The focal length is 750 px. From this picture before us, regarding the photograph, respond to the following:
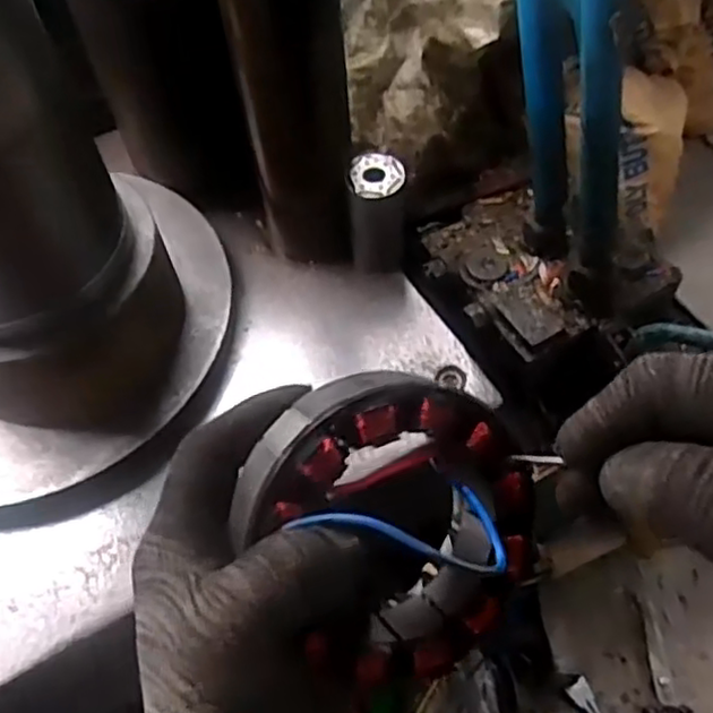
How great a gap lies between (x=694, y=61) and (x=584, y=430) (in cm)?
105.6

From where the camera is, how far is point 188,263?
50.7 cm

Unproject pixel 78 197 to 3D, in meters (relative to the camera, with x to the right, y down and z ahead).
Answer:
(-0.141, -0.081, 0.378)

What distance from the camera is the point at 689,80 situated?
1109 mm

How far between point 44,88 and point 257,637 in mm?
258

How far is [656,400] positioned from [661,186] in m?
0.861

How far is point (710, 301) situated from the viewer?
1.096 metres

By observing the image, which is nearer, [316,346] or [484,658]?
[316,346]

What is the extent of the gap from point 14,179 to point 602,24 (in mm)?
327

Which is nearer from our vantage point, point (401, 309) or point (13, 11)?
point (13, 11)

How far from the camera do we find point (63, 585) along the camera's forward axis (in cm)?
40.9

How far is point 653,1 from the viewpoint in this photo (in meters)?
0.955

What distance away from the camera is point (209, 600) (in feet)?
0.753

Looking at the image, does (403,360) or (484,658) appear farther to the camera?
(484,658)

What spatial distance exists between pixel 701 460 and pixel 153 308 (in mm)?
308

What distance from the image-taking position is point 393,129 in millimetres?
657

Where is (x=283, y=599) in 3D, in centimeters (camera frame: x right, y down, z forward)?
(-2.2, 7.4, 22.7)

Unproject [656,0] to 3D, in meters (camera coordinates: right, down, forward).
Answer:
(0.385, -0.456, 0.955)

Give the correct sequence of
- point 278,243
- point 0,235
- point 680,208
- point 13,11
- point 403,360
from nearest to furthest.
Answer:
point 13,11 < point 0,235 < point 403,360 < point 278,243 < point 680,208

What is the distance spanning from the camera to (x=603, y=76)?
0.447m

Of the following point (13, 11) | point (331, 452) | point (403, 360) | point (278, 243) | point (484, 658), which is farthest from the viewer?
point (484, 658)

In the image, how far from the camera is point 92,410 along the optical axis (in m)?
0.416

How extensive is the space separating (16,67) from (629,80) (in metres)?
0.855
